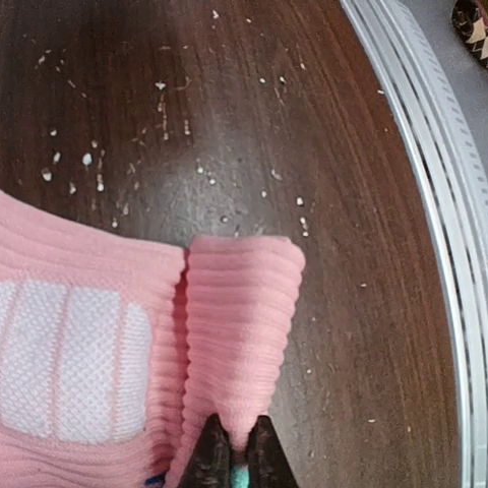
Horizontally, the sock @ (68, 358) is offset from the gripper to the left.
